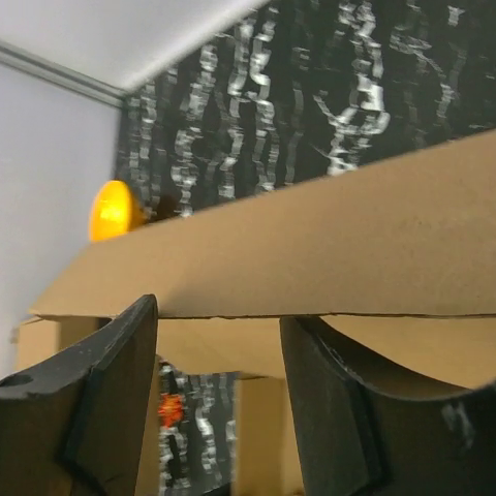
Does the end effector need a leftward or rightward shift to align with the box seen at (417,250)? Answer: right
